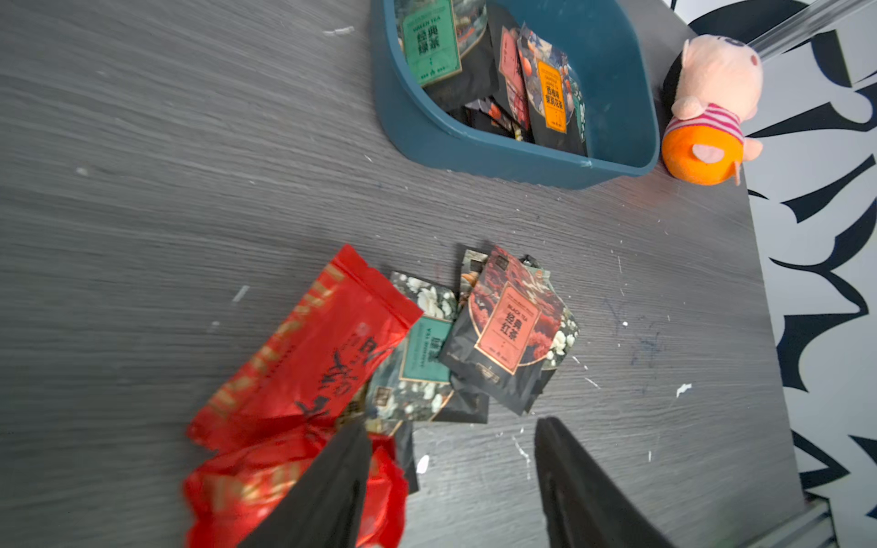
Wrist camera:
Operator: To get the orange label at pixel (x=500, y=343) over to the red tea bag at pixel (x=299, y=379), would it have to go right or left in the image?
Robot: left
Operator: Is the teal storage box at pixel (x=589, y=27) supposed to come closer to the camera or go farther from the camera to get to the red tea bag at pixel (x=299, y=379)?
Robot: closer
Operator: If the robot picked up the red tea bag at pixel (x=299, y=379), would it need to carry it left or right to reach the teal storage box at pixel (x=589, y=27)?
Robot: right
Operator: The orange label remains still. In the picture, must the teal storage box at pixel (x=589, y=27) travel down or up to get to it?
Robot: down
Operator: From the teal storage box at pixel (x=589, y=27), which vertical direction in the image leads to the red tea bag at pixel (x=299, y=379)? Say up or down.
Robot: down
